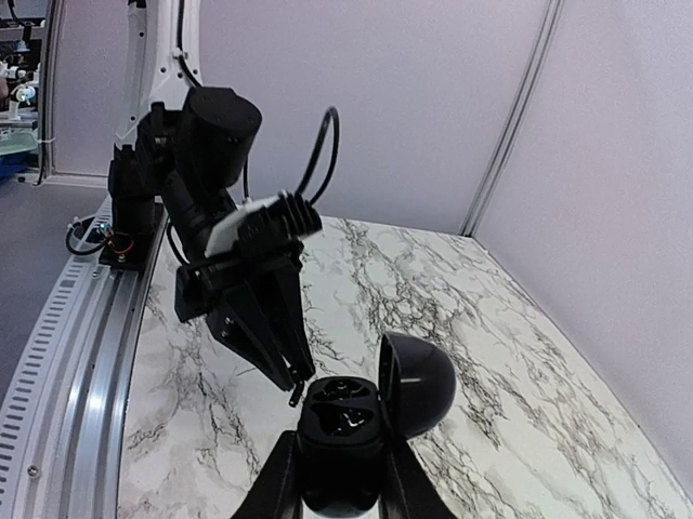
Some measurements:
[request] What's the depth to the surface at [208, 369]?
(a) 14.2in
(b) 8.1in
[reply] a
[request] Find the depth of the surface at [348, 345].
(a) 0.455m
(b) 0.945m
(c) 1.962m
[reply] a
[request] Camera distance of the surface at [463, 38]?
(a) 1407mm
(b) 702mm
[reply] b
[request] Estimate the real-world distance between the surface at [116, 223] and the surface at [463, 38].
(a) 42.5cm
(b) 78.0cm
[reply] b
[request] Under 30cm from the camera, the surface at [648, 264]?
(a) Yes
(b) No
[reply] b
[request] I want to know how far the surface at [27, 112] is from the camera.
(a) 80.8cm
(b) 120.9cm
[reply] a
